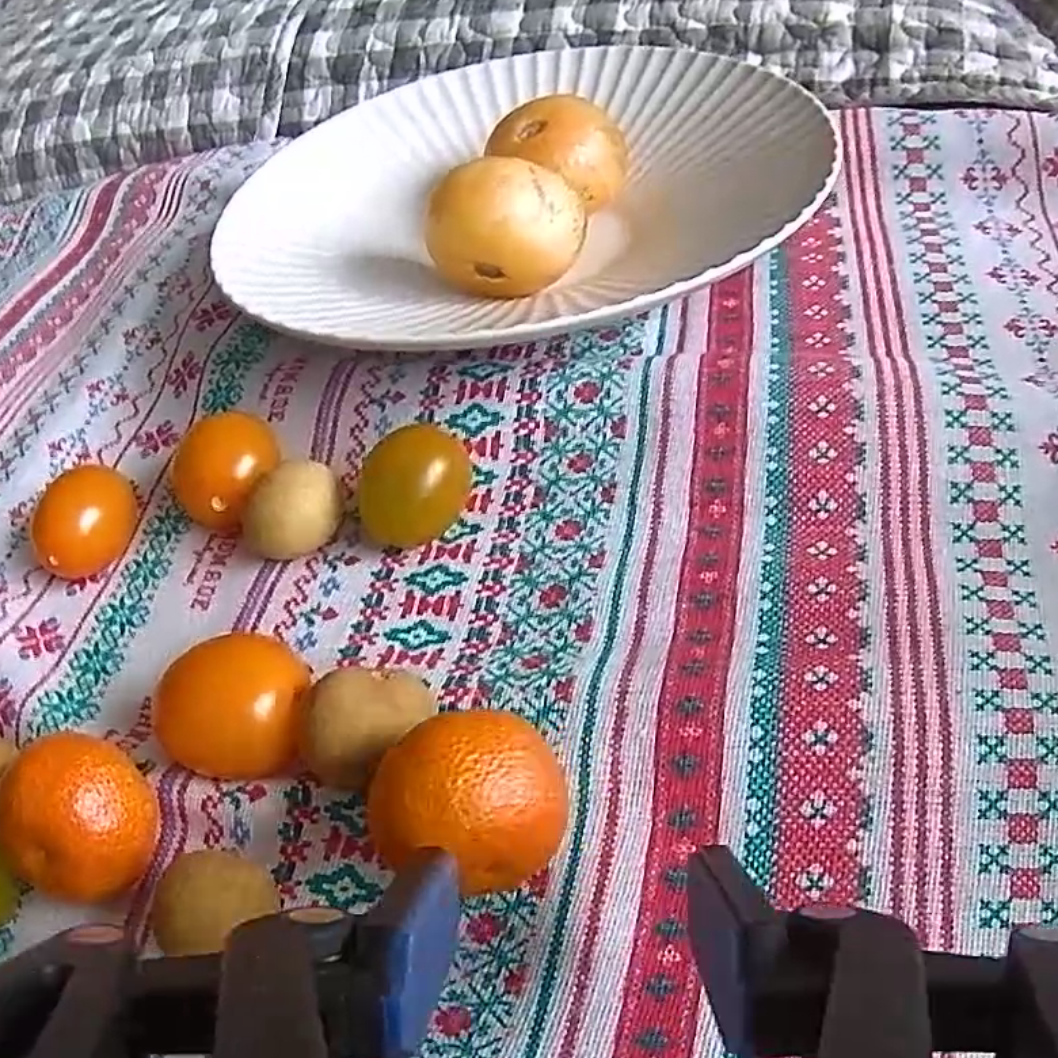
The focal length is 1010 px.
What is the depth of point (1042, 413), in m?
0.241
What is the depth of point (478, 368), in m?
0.284
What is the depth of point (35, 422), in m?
0.317
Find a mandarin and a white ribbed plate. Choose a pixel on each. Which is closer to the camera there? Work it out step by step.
Mandarin: pixel (467, 799), depth ≈ 17.4 cm
White ribbed plate: pixel (337, 258), depth ≈ 32.2 cm
Compare the depths: 17.4 < 32.2
Closer to the camera: mandarin
